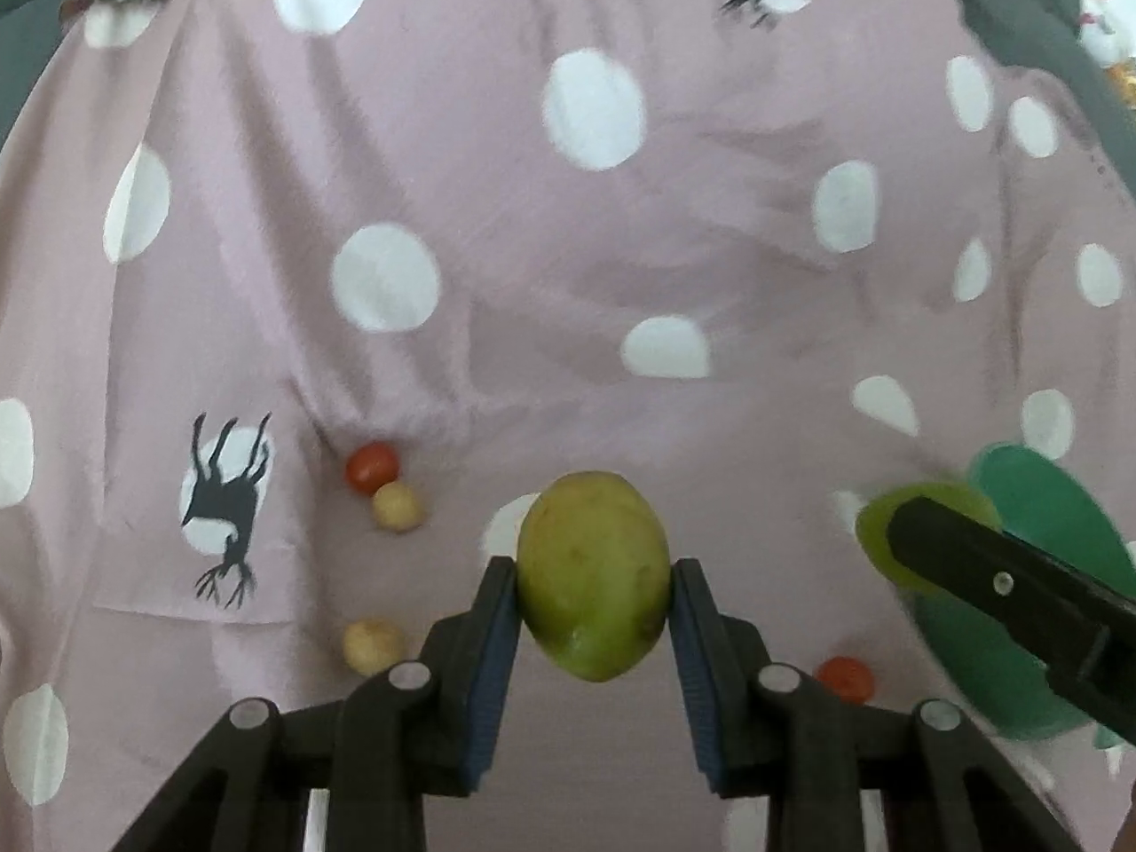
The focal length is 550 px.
Operator: Teleop here, how wide is the yellow-green mango so I can set the jaws?
Robot: approximately 3.2 cm
Operator: Could you tell me how long the yellow-green mango is in the real world?
Robot: approximately 4.6 cm
Operator: The yellow-green mango and the red tomato: which one is nearer to the camera?
Robot: the yellow-green mango
Operator: Can you tell how far the pink cloth is from the camera?
Robot: approximately 31.6 cm
Operator: The pink cloth at pixel (x=509, y=231) and the yellow-green mango at pixel (x=594, y=571): distance?
Robot: approximately 26.8 cm
